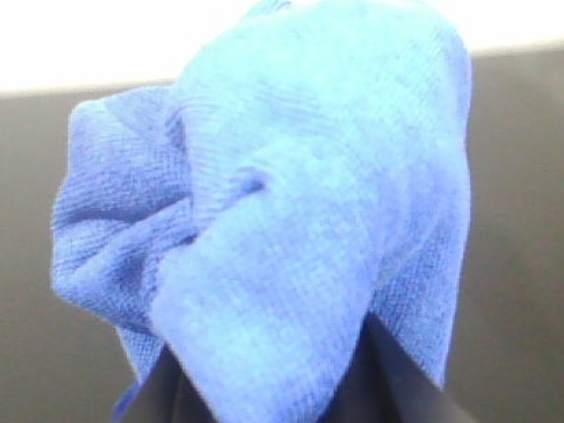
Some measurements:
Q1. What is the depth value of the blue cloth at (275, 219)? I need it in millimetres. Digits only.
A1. 93

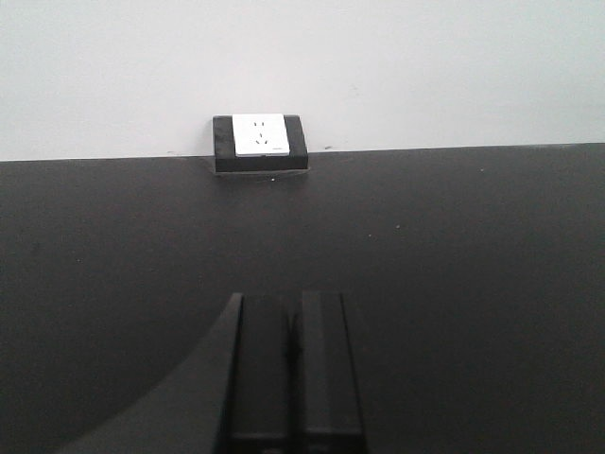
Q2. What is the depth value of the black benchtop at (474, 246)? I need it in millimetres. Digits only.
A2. 539

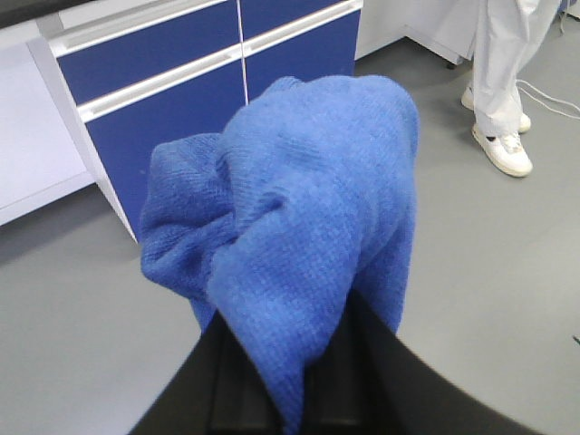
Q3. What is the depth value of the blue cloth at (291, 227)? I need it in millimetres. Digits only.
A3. 88

